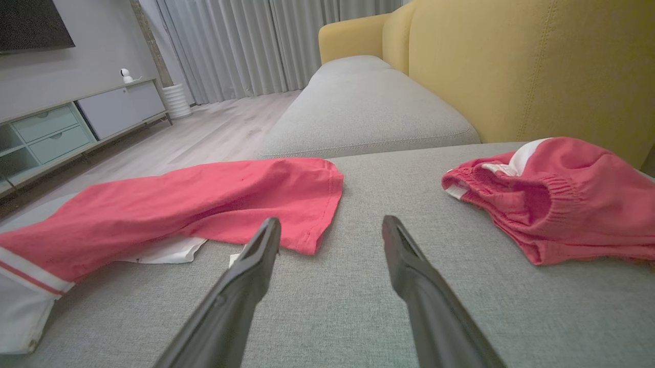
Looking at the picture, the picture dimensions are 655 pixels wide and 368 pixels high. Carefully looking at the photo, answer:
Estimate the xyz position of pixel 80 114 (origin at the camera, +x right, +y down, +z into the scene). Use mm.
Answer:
(-1869, -675, 1817)

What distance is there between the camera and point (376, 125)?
0.60 m

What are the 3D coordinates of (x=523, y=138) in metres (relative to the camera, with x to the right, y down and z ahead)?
(0.394, -0.132, 0.496)

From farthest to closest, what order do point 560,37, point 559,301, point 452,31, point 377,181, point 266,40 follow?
point 266,40, point 452,31, point 560,37, point 377,181, point 559,301

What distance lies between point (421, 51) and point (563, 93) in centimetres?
83.2

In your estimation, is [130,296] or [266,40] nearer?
[130,296]

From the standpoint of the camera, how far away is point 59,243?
0.21 m

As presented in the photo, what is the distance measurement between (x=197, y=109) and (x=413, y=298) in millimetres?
4064

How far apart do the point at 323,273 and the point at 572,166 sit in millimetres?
248

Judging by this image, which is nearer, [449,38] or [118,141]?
[449,38]

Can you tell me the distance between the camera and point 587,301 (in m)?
0.16

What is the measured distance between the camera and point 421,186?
11.72 inches

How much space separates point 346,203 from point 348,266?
0.09m

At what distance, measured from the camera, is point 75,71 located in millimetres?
2089

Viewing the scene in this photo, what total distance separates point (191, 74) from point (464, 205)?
4315 mm

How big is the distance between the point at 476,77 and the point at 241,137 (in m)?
1.73

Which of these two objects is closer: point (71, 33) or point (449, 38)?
point (449, 38)

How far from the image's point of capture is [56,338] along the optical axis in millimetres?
196

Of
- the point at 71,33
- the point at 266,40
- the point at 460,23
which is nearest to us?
the point at 460,23

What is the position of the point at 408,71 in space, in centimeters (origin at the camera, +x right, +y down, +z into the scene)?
(46.3, -76.5, 143.6)

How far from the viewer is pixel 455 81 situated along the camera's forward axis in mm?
740

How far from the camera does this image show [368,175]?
0.34 metres

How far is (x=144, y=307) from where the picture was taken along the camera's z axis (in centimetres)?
20.8
